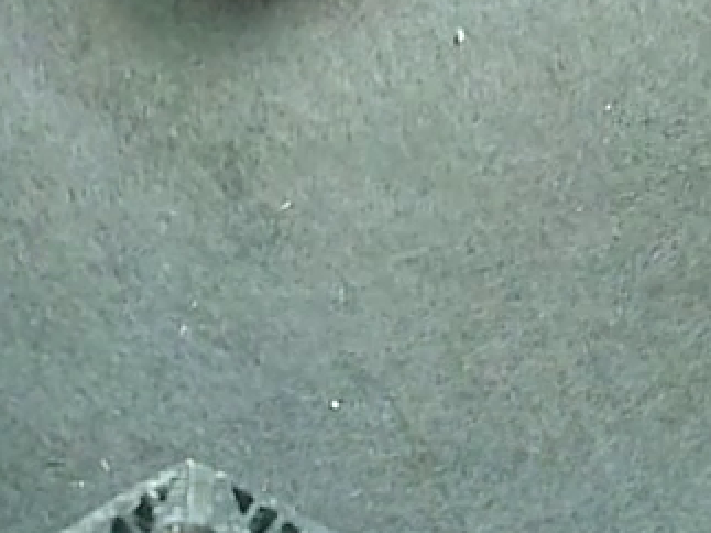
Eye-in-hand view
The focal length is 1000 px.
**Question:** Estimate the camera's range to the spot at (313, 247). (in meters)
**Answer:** I'd estimate 0.179 m.

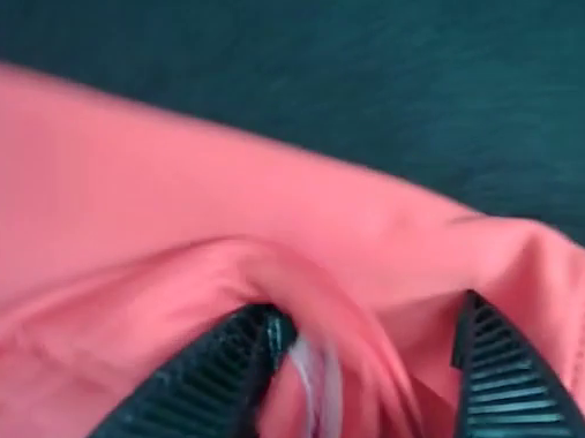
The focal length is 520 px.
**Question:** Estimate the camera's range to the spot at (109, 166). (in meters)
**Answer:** I'd estimate 0.123 m.

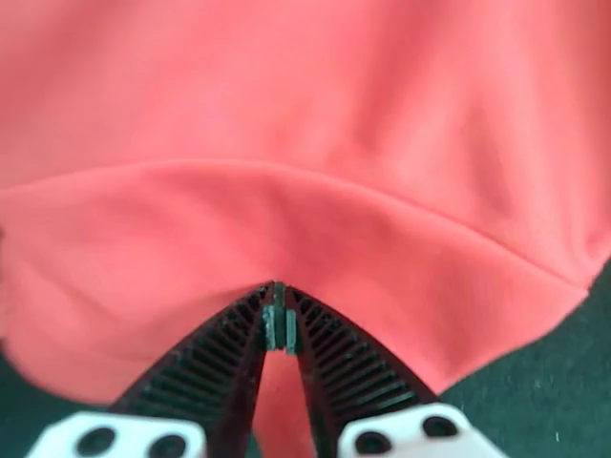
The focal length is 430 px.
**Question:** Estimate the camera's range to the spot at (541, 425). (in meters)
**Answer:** I'd estimate 0.154 m.

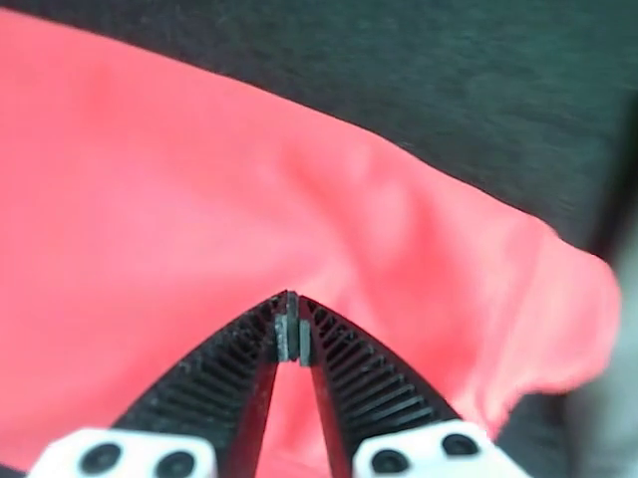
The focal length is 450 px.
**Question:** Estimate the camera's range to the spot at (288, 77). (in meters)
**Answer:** I'd estimate 0.142 m.

